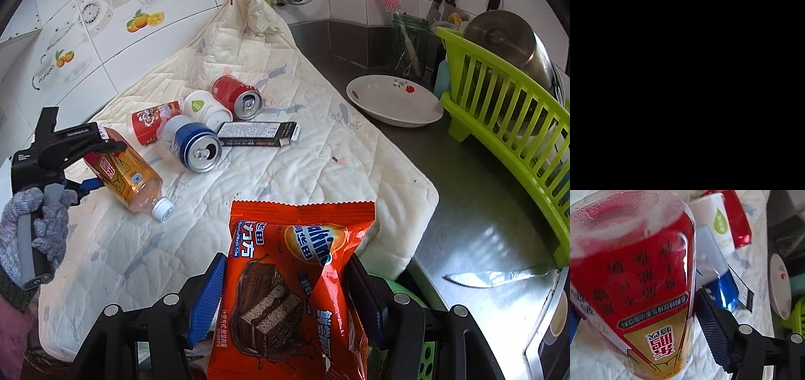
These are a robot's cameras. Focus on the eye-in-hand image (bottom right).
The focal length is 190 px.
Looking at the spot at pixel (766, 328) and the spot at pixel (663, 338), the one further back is the spot at pixel (766, 328).
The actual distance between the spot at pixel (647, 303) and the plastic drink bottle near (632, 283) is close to 1.4 centimeters.
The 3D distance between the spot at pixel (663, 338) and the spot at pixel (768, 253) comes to 54.3 centimeters.
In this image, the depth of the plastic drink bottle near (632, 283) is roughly 8.0 centimeters.
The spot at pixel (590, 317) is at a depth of 8.6 centimeters.
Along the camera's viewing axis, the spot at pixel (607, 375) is 16.7 centimeters out.
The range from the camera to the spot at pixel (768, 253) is 56.2 centimeters.
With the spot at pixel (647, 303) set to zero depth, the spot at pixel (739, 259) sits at 28.8 centimeters.
